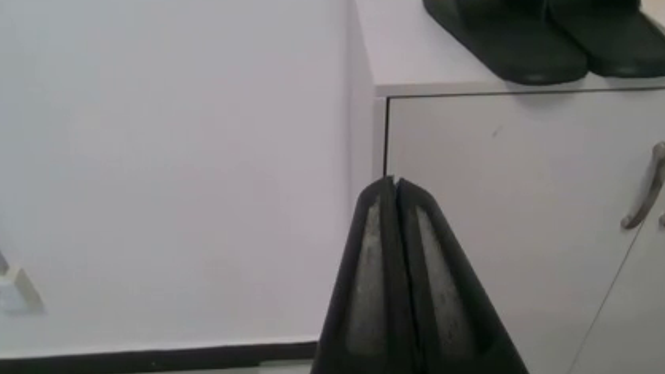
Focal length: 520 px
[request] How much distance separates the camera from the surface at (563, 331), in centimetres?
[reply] ~61.2cm
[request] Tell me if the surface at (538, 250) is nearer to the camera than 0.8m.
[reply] yes
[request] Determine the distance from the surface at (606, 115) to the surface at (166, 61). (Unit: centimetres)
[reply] ~53.1cm
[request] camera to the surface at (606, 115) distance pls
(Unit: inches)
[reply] ~16.4in
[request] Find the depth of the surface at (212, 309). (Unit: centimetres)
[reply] ~99.8cm
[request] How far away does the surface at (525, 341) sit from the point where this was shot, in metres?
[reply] ~0.617m
